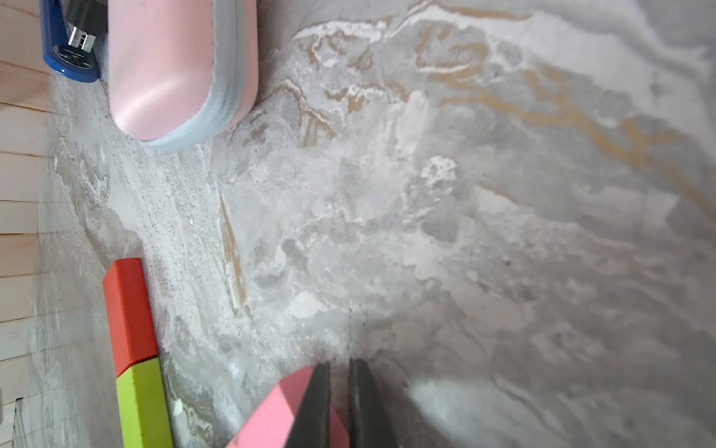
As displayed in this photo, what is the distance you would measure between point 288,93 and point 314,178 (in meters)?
0.034

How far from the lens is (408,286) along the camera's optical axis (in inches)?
3.61

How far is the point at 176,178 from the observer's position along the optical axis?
0.176 m

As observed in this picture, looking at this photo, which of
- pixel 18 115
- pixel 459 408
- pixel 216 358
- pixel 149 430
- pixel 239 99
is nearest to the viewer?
pixel 459 408

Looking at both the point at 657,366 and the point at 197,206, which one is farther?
the point at 197,206

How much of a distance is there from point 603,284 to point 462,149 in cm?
3.9

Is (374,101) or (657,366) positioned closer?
(657,366)

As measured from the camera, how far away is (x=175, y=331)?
7.02 inches

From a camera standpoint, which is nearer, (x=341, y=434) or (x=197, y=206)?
(x=341, y=434)

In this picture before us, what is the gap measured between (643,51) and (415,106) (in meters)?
0.047

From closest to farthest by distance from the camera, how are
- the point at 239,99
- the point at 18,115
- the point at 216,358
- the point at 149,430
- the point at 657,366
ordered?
1. the point at 657,366
2. the point at 239,99
3. the point at 216,358
4. the point at 149,430
5. the point at 18,115

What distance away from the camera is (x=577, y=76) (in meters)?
0.067

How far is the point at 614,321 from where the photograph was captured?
0.066 metres

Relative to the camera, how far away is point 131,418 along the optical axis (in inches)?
6.98

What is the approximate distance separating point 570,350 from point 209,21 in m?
0.130

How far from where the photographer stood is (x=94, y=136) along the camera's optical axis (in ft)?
0.906

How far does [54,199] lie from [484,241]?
504 mm

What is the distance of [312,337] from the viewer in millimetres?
114

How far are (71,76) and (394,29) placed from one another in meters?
0.300

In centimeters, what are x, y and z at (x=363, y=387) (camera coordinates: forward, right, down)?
(8.4, 0.1, 3.8)

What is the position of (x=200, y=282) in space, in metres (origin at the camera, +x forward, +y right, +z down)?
(0.161, -0.080, 0.027)

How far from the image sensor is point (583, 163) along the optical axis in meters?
0.067

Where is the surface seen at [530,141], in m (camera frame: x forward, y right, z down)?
(0.072, 0.038, -0.018)
